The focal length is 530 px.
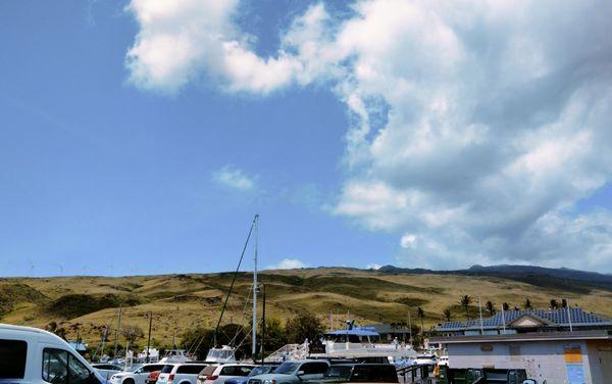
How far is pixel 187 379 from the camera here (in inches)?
1151

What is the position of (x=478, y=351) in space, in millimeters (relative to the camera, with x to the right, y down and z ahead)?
(9409, 8688, 28859)

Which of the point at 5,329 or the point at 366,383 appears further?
the point at 366,383

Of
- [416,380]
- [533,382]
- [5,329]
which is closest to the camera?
[5,329]

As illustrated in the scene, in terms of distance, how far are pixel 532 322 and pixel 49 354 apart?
37.7 metres

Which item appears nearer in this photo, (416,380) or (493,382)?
(493,382)

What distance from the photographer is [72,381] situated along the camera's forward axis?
11.3 metres

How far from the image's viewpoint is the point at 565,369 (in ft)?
80.2

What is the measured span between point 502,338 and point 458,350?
302 cm

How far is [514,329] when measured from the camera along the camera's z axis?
1608 inches

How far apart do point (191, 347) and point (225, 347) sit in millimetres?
24841

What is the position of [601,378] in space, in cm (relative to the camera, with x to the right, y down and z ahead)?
(1309, 825, 2352)

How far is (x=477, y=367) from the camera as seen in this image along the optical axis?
94.2 feet

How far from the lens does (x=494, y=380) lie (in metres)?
21.0

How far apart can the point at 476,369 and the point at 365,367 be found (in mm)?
7626

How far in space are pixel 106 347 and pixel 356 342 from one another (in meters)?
46.0

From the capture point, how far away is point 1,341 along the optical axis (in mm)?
10227

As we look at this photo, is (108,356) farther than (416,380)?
Yes

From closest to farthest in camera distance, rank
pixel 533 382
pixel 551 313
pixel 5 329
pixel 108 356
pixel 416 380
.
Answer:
pixel 5 329, pixel 533 382, pixel 416 380, pixel 551 313, pixel 108 356

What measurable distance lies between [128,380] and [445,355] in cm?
4311

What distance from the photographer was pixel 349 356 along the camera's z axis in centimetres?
3925

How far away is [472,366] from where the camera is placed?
28891 mm

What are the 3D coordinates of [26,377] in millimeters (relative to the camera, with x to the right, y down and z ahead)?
(-5462, 3611, 10344)
